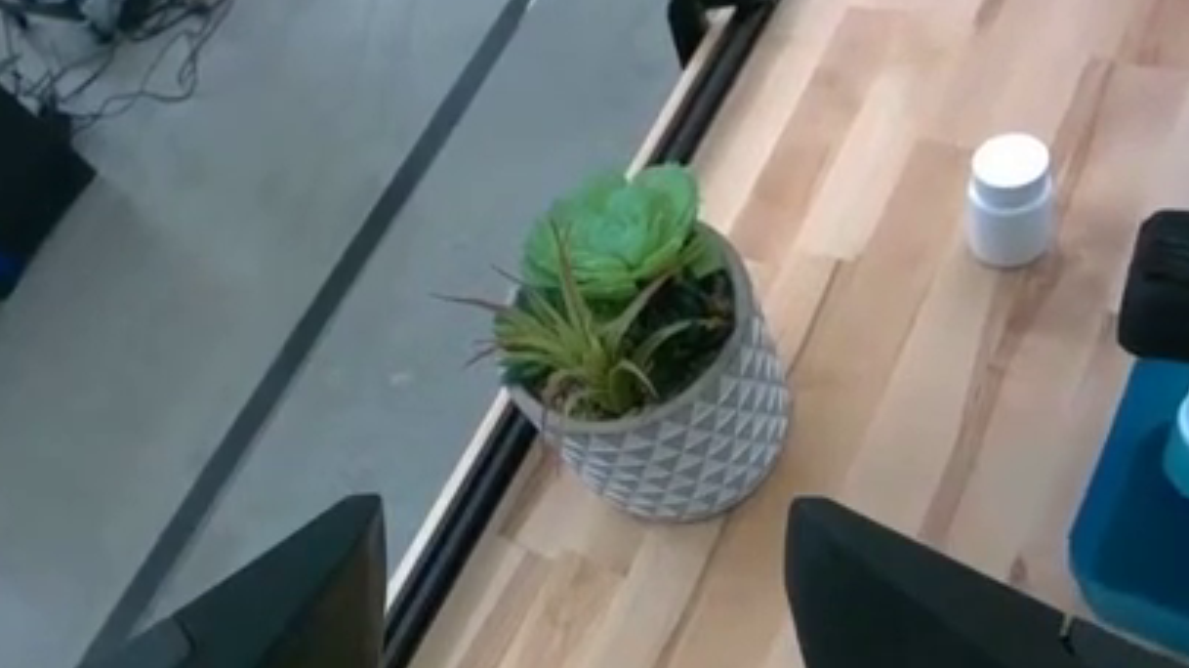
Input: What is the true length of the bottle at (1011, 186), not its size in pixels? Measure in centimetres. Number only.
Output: 7.3
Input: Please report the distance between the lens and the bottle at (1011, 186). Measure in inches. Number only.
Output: 19.1
